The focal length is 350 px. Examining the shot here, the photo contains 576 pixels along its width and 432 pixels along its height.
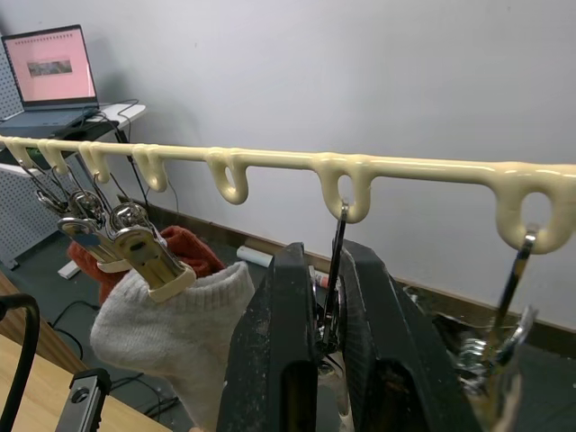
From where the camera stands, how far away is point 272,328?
6.4 centimetres

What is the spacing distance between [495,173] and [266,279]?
60 mm

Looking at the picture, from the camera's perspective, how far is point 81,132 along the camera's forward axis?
951 mm

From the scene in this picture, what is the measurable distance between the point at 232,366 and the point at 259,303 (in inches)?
0.56

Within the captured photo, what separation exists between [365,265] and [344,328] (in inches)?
0.60

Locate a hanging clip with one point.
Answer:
(335, 271)

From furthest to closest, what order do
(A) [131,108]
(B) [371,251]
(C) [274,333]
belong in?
(A) [131,108] > (B) [371,251] > (C) [274,333]

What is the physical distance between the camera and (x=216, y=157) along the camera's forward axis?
11.7 centimetres

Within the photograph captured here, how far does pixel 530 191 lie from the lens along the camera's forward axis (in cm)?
8.2

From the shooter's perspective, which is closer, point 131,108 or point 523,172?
point 523,172

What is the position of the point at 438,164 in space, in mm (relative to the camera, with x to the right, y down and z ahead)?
(38, -13, 88)

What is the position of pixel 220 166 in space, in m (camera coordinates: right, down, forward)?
(-0.023, -0.016, 0.119)

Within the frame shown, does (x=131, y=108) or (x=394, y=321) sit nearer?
(x=394, y=321)

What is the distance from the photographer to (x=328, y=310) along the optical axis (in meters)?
0.095

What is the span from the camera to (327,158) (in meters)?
0.100

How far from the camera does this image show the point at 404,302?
2.85 inches

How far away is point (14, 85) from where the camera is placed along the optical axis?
1.222 metres

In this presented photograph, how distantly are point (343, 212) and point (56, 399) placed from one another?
0.350 meters
